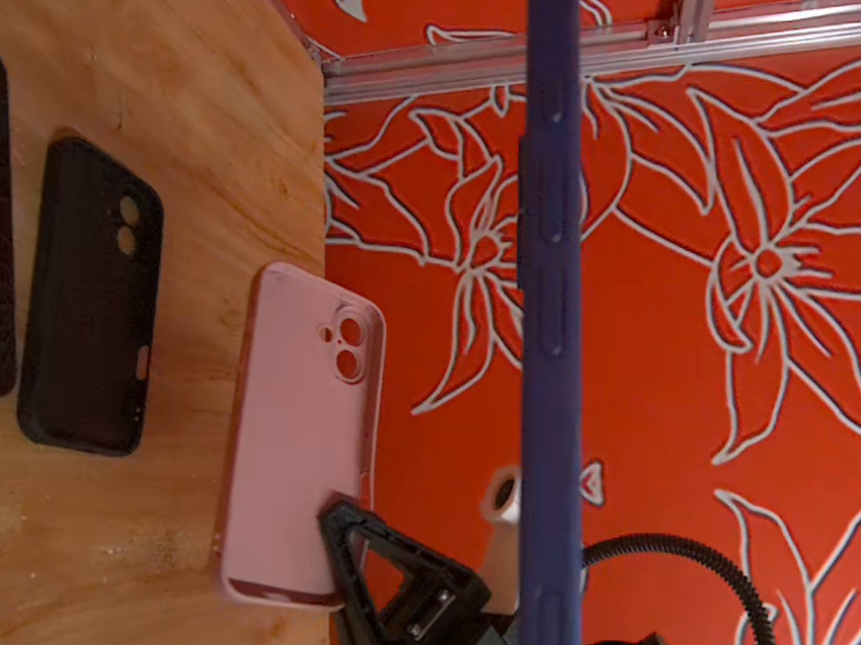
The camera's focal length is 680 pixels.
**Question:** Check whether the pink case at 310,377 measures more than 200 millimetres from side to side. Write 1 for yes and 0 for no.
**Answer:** 0

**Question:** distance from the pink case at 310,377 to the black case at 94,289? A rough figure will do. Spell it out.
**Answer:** one hundred thirty-five millimetres

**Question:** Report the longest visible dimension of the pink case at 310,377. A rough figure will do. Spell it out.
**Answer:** one hundred forty-seven millimetres

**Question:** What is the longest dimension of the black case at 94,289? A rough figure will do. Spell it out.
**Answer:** one hundred fifty-two millimetres

